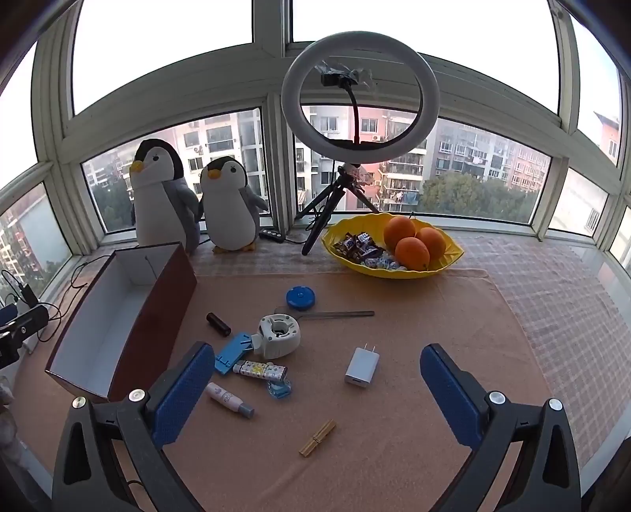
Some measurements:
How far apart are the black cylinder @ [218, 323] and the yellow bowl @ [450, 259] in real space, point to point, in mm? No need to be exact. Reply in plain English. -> The distance from the black cylinder @ [218, 323] to the yellow bowl @ [450, 259] is 477 millimetres.
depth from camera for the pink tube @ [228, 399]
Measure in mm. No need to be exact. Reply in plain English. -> Relative to the camera, the pink tube @ [228, 399] sits at a depth of 270 millimetres.
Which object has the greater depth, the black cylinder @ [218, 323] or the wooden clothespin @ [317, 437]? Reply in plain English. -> Seen from the camera, of the black cylinder @ [218, 323] and the wooden clothespin @ [317, 437] the further one is the black cylinder.
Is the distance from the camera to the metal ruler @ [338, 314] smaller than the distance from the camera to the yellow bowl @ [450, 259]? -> Yep
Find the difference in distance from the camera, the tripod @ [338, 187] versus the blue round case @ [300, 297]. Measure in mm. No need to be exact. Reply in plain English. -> From the viewpoint, the tripod @ [338, 187] is farther than the blue round case @ [300, 297] by approximately 64 millimetres.
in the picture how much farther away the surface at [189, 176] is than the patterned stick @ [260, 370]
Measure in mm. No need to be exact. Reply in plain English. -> Along the optical axis, the surface at [189, 176] lies beyond the patterned stick @ [260, 370] by 230 millimetres.
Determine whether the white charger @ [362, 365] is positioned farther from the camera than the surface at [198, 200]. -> Nope
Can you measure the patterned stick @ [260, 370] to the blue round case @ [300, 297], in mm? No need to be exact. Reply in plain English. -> Taking depth into account, the patterned stick @ [260, 370] and the blue round case @ [300, 297] are 153 millimetres apart.
